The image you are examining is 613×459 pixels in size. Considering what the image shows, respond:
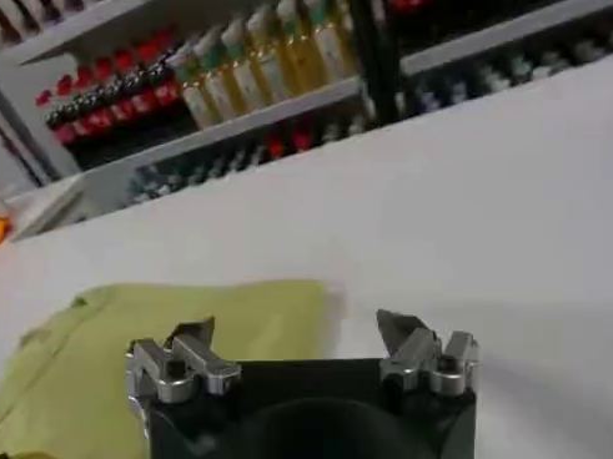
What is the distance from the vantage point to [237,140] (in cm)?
131.7

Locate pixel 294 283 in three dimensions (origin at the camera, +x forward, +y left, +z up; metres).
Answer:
(0.335, 0.011, -0.044)

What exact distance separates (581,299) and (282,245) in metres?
0.234

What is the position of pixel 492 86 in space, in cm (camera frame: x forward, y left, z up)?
(97.4, -42.8, 32.9)

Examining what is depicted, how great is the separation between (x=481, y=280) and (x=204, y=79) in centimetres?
94.4

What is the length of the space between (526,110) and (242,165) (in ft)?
2.859

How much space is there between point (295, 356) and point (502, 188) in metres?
0.215

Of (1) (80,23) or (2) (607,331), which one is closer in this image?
(2) (607,331)

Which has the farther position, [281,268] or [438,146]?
[438,146]

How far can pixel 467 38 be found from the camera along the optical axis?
889 millimetres

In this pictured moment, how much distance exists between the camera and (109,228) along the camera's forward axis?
57.7 centimetres

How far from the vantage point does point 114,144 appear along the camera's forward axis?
3.813 ft

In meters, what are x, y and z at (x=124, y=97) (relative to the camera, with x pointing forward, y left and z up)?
(1.072, 0.481, 0.347)

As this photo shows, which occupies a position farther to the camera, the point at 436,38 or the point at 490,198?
the point at 436,38

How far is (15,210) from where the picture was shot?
882mm

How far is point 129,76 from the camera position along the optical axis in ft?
3.435

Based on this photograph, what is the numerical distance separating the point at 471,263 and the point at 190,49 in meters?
0.997

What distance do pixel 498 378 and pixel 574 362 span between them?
0.120ft

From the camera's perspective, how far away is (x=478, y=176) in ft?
1.207

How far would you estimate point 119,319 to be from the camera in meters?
0.357

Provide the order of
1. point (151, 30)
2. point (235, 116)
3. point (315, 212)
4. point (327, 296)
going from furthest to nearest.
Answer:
point (151, 30) > point (235, 116) > point (315, 212) > point (327, 296)

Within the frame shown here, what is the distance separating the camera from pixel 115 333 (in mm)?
341

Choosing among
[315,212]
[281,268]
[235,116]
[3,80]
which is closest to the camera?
[281,268]
